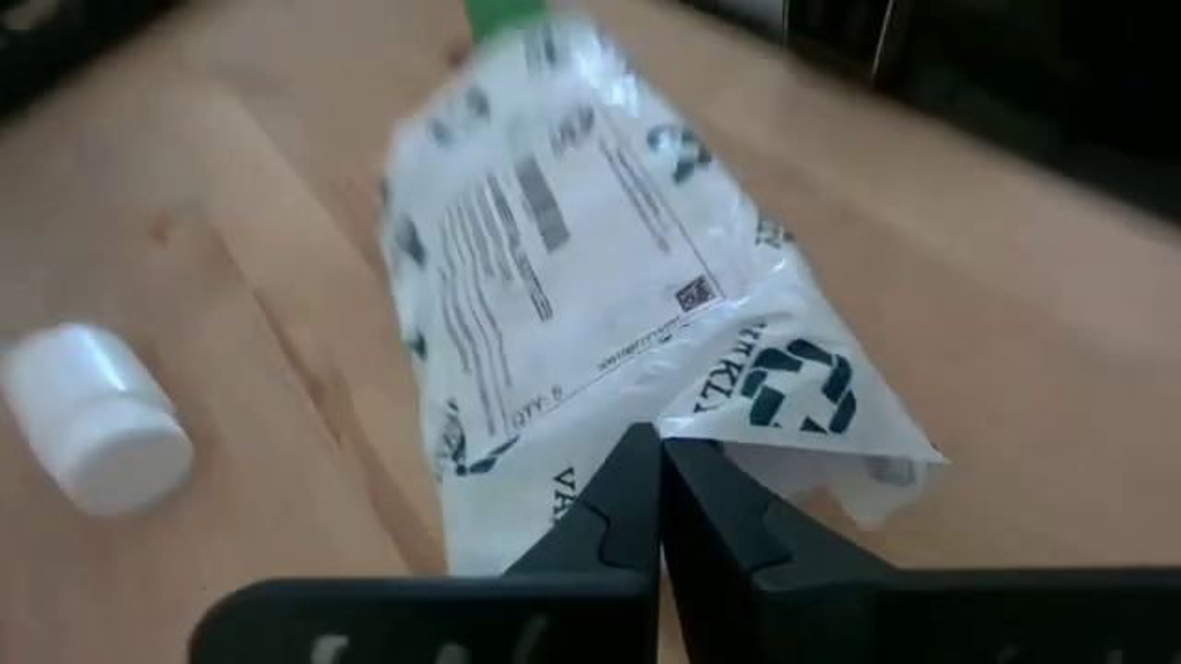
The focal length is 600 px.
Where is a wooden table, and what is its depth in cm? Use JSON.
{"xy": [222, 203], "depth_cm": 29.3}
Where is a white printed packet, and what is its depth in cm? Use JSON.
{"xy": [572, 277], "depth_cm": 15.7}
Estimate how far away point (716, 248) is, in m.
0.146
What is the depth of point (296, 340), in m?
0.236
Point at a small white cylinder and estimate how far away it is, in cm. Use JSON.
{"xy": [96, 415], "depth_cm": 19.6}
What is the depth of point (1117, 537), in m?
0.141
